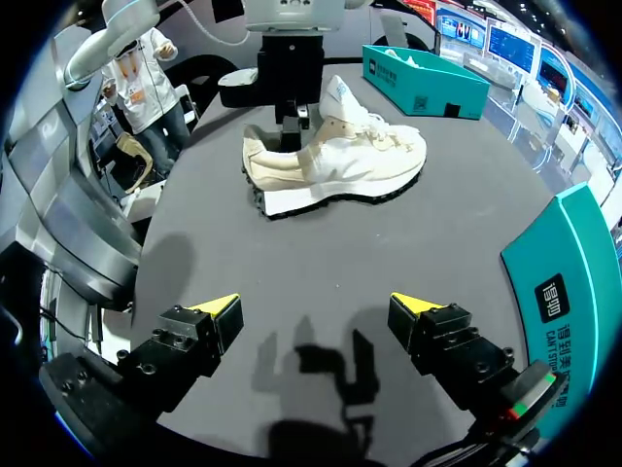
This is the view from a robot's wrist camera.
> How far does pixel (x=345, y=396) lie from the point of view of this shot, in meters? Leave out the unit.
0.16
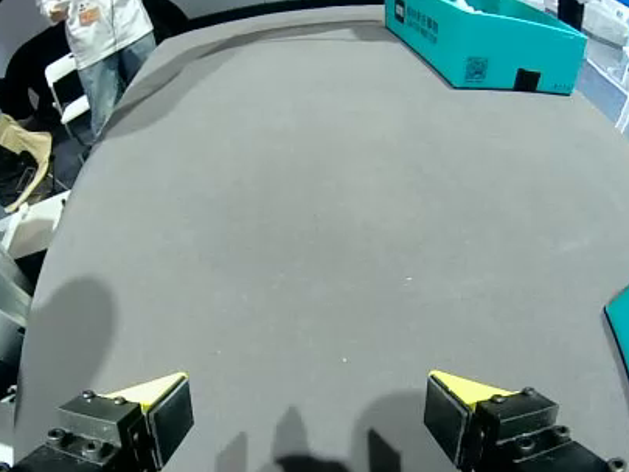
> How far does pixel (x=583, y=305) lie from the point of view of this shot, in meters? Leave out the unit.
0.23
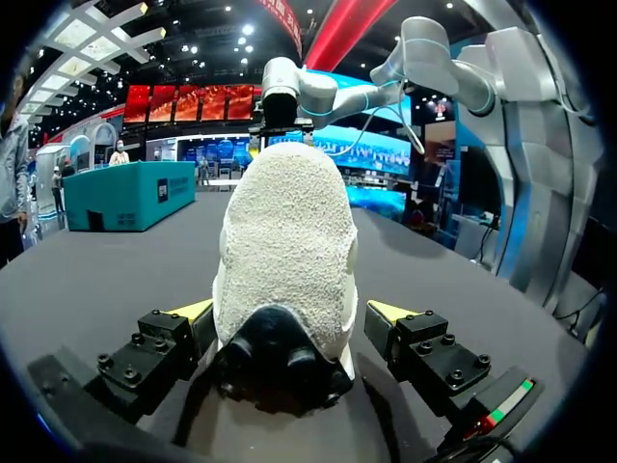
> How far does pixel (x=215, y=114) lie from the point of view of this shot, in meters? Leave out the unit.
4.13
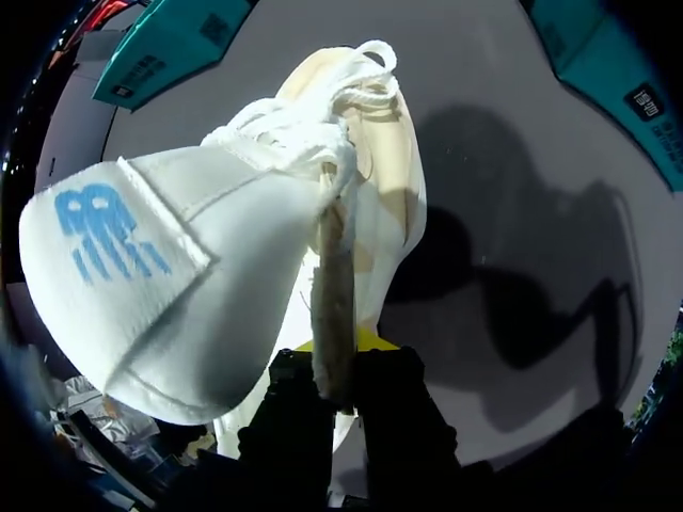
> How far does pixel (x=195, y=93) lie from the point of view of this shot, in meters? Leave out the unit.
0.21
